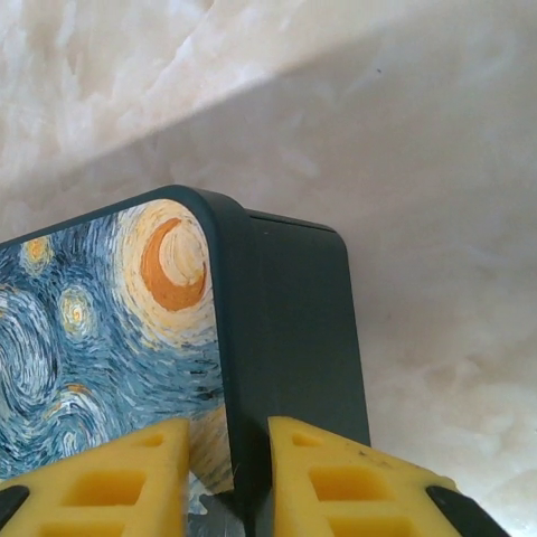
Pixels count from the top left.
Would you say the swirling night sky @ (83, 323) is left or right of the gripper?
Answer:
left
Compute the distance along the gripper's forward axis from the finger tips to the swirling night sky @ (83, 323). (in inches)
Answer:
1 inch
